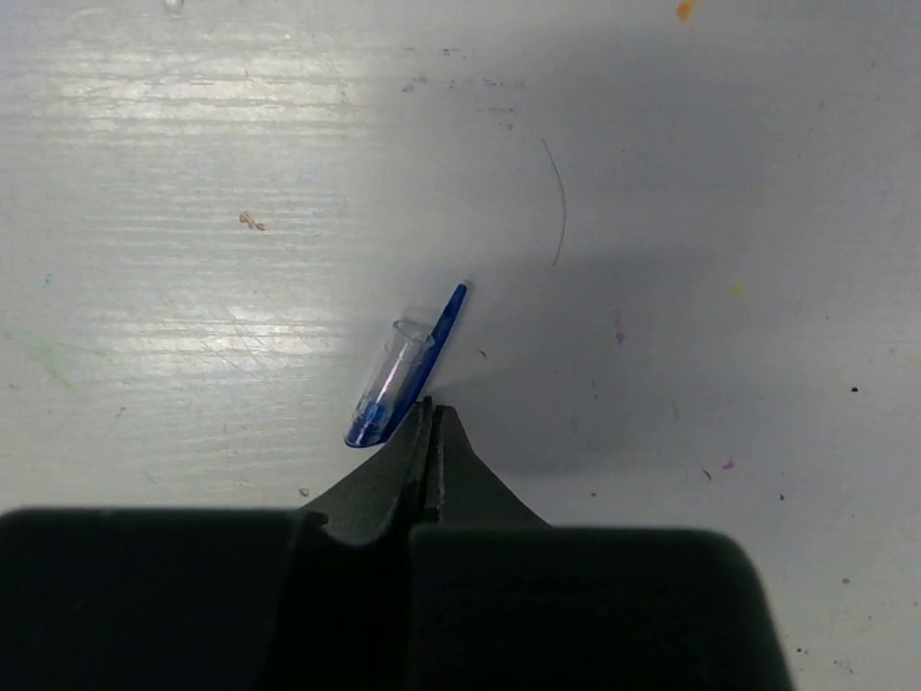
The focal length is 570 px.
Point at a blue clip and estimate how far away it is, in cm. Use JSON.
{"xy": [392, 377], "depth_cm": 14.8}
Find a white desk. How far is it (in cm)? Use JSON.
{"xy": [720, 216], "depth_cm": 13.8}
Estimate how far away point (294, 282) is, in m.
0.138
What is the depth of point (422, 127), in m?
0.126
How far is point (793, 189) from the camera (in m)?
0.136
